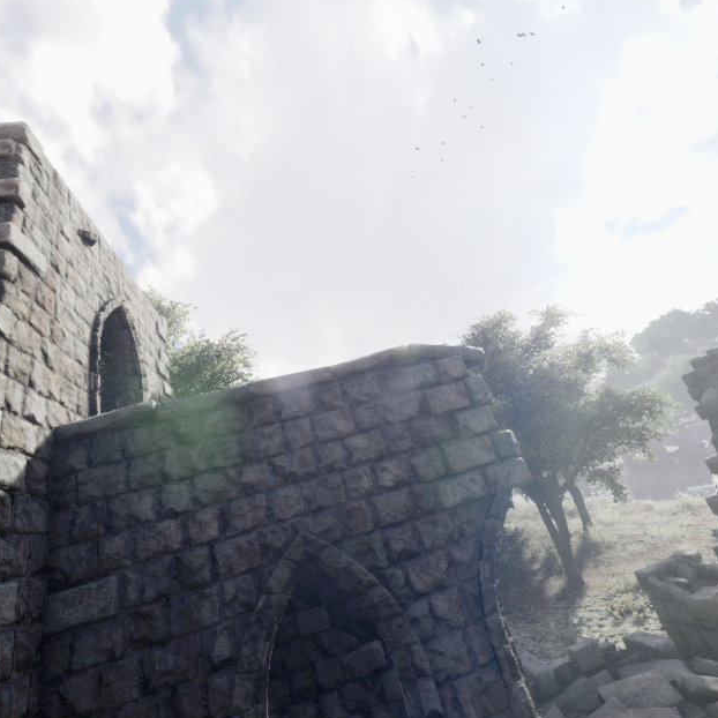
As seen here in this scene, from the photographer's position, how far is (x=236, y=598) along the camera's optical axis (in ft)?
13.9

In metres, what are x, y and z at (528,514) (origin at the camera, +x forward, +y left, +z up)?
(23.18, -10.53, -9.69)

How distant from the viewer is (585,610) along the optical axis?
38.7 feet

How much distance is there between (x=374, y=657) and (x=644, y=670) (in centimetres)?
483

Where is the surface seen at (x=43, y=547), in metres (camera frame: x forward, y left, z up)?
(4.14, 3.56, -2.13)

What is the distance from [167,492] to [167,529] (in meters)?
0.43

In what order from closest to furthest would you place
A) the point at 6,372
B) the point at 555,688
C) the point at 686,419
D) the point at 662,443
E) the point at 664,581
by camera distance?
the point at 6,372
the point at 555,688
the point at 664,581
the point at 662,443
the point at 686,419

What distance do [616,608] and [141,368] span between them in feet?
48.1

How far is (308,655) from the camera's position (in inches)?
252

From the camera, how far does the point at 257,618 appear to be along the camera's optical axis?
4.12 metres

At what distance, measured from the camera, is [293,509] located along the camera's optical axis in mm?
4684

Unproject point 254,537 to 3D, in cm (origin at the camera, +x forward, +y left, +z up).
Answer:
(451, 127, -218)

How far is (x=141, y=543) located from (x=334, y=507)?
2.30m

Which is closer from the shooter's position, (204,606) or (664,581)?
(204,606)

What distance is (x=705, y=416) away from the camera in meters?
9.93

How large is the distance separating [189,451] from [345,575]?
2508 mm

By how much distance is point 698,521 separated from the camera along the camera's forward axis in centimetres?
1575

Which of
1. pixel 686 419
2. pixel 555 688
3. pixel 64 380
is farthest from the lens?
pixel 686 419

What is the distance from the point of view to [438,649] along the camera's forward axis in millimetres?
4232

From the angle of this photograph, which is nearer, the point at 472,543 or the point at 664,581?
the point at 472,543

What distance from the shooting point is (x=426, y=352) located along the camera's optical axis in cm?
580

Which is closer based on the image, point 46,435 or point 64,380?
point 46,435

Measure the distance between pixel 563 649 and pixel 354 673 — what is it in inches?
282
